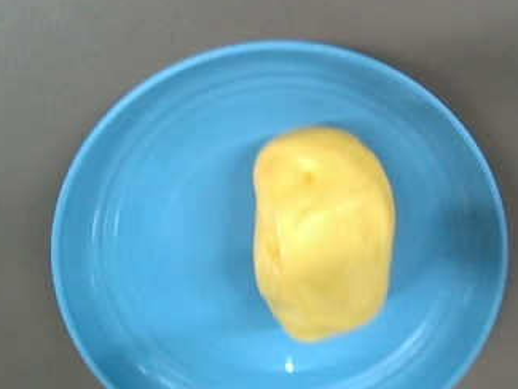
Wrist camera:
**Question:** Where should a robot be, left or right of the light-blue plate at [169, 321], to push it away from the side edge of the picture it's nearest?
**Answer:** left

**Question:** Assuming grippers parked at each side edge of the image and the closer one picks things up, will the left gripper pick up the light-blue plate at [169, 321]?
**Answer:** yes

